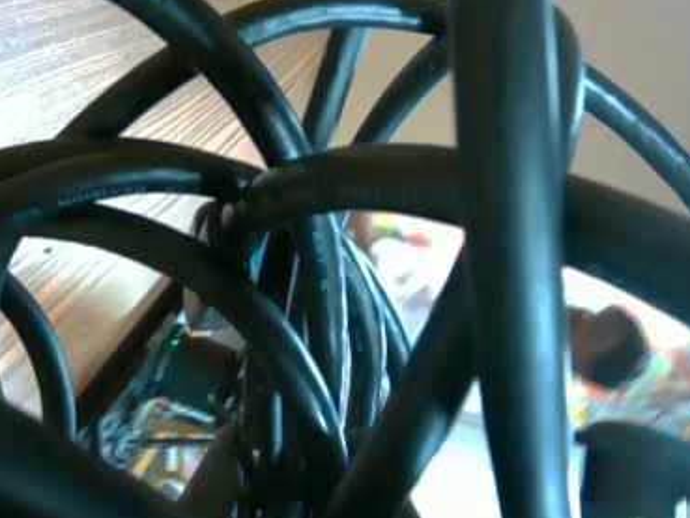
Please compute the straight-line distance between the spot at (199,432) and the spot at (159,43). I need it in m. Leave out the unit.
0.311
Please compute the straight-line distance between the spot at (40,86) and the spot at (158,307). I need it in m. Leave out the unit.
0.272
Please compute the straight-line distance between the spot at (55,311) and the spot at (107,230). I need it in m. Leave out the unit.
0.305
